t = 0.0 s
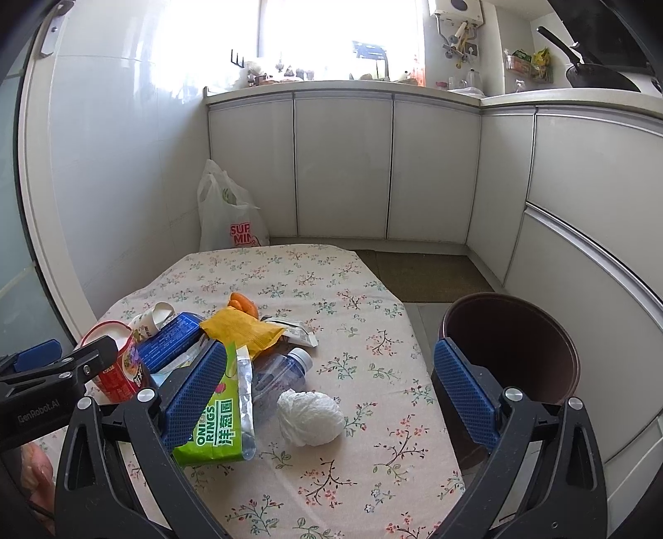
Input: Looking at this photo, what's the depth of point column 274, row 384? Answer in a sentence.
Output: Point column 274, row 384 sits about 26.0 cm away.
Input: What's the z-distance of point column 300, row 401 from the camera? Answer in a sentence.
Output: Point column 300, row 401 sits about 22.4 cm away.
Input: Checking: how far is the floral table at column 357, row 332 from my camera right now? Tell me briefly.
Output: About 38.4 cm.
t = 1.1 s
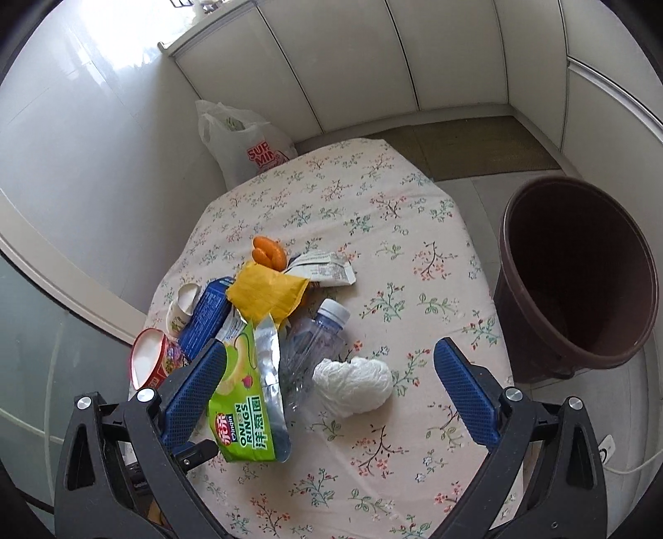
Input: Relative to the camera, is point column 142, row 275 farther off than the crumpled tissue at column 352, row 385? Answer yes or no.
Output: Yes
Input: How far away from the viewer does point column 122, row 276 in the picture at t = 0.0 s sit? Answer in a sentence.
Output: I'd estimate 56.3 cm.
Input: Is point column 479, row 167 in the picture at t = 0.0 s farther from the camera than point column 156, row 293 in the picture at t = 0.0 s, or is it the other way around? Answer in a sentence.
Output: Point column 479, row 167 in the picture at t = 0.0 s is the more distant one.
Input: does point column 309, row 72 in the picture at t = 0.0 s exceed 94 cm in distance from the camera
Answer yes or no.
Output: Yes
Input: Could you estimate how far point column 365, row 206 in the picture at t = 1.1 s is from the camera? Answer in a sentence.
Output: It's about 37.1 cm away.
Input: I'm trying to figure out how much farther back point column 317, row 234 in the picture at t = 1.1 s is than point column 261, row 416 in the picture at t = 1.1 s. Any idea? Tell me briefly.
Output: By about 19.9 cm.
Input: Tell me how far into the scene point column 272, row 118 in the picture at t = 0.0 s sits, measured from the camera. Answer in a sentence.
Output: It's roughly 91.4 cm from the lens.
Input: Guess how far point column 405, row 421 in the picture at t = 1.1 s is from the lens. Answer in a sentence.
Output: It's roughly 20.4 cm from the lens.
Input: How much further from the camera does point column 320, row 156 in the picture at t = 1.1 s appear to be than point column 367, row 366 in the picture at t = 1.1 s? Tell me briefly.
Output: Roughly 30.2 cm farther from the camera.
